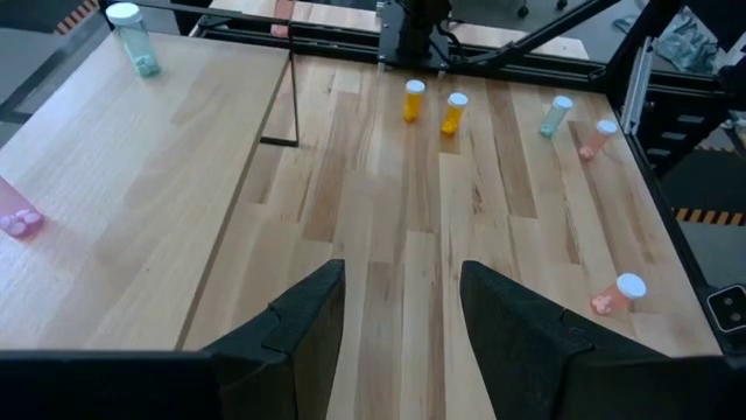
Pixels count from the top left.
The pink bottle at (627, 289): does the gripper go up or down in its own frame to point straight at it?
Down.
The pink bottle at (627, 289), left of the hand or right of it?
Right.
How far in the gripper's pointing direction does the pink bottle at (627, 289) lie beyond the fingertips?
Approximately 24.3 cm.
